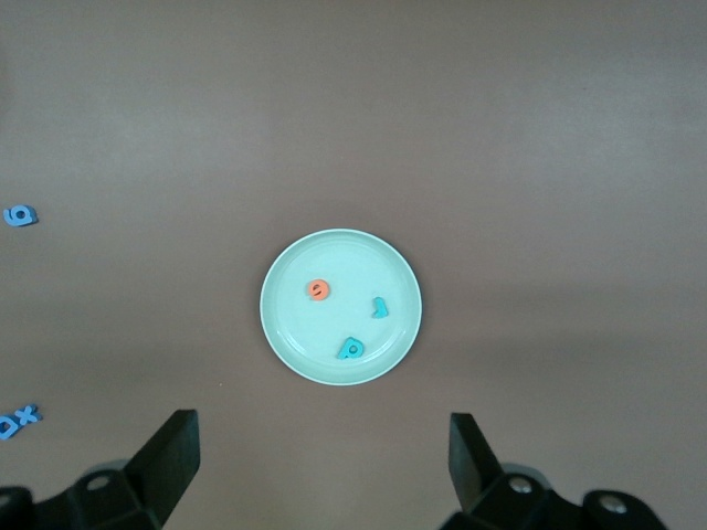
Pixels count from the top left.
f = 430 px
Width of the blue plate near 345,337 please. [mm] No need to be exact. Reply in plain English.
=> Edge to edge, the blue plate near 345,337 spans 198 mm.
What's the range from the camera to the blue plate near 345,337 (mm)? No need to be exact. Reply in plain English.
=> The blue plate near 345,337 appears at a camera distance of 550 mm.
